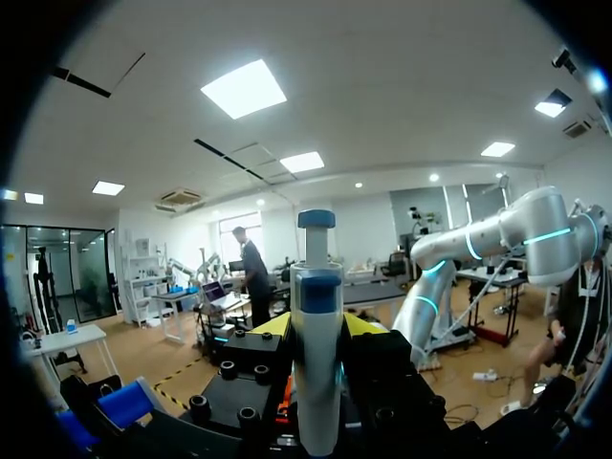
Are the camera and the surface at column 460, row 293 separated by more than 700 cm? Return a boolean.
False

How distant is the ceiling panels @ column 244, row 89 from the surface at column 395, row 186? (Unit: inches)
Just about 169.9 in.

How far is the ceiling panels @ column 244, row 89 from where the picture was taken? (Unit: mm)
It's about 1270 mm away.

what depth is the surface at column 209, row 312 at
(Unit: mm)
Roughly 1742 mm.

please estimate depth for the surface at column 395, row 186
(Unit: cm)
I'd estimate 472.3 cm.

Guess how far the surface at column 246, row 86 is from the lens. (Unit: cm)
Estimated at 123.7 cm.

